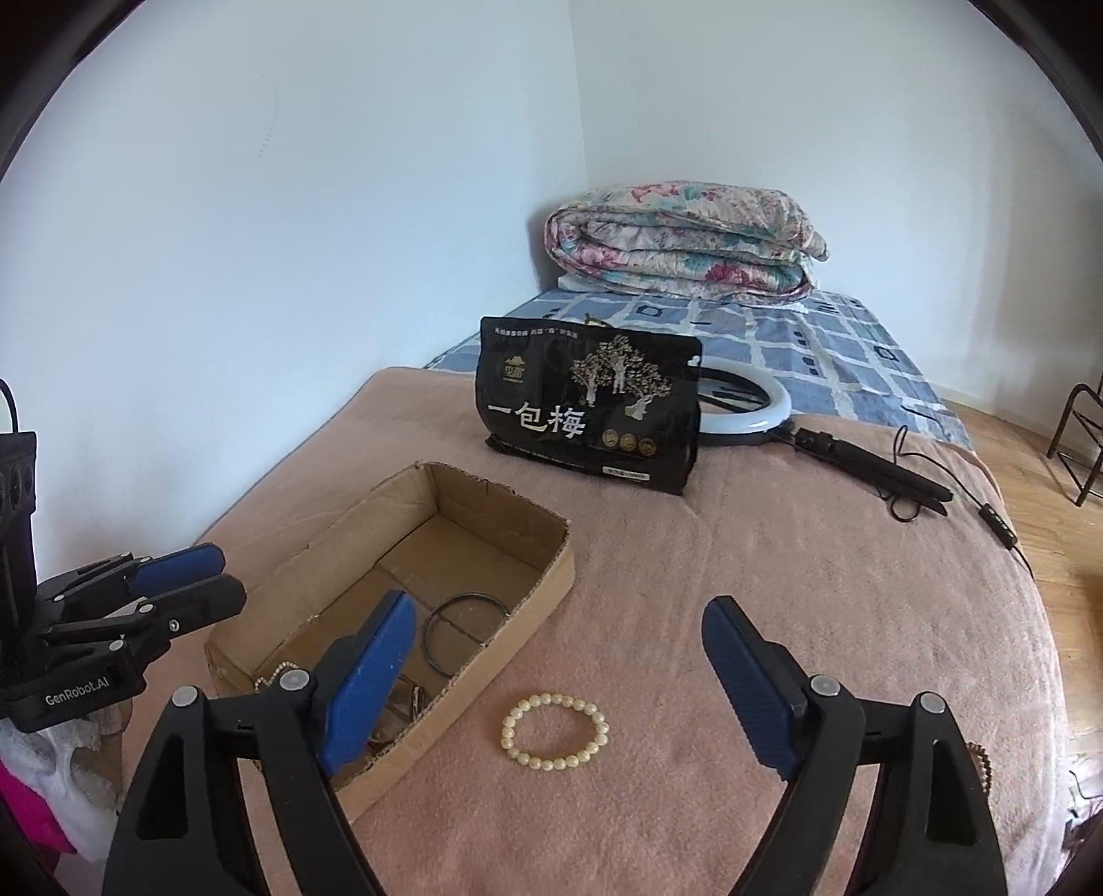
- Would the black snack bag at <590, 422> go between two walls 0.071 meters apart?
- No.
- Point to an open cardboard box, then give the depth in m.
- <545, 573>, 0.258 meters
